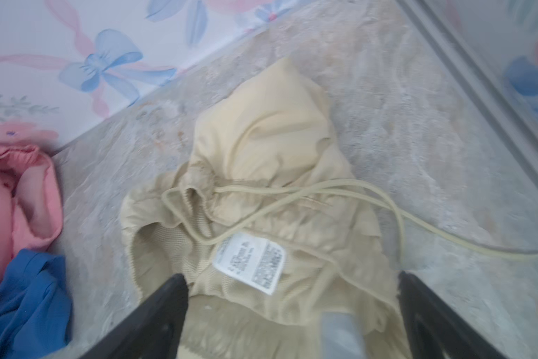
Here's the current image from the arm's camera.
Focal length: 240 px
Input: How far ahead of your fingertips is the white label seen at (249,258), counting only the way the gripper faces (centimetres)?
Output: 9.0
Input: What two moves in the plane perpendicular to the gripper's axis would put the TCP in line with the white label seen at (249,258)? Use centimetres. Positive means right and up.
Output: -4.0, -9.1
